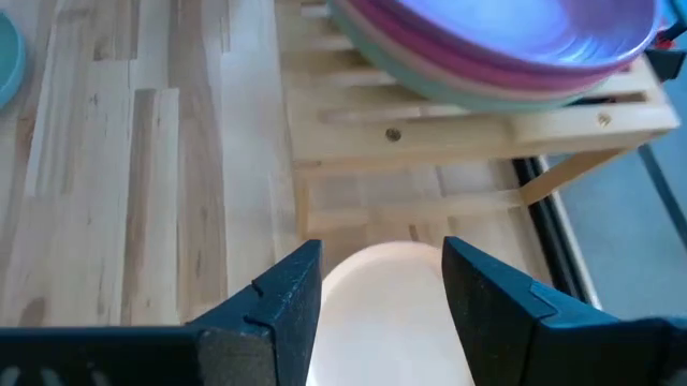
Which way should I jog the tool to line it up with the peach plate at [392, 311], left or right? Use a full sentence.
The peach plate at [392, 311] lies to the gripper's right.

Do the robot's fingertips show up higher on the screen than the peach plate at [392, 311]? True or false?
True.

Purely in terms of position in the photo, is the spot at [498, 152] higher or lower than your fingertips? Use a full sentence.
The spot at [498, 152] is higher in the photo.

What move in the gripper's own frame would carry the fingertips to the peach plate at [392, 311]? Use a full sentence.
Measured from the fingertips in the gripper frame, the peach plate at [392, 311] lies 29 mm to the right, 162 mm down and 170 mm forward.

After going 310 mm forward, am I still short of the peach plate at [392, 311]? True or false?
False.

